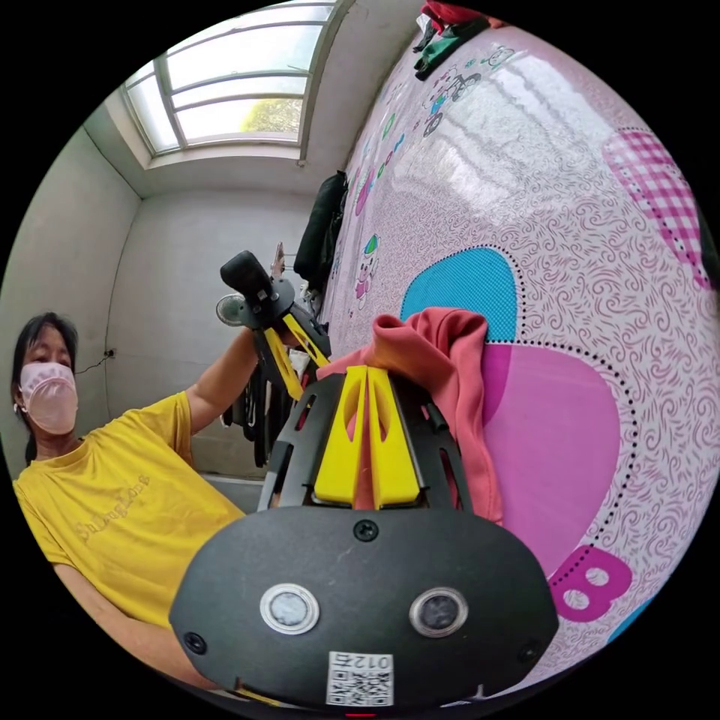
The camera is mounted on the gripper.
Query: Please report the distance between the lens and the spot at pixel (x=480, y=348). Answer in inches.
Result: Around 3.8 inches
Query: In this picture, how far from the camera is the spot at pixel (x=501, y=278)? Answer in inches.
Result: Around 3.5 inches
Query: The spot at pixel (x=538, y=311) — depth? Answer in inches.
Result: Around 2.7 inches
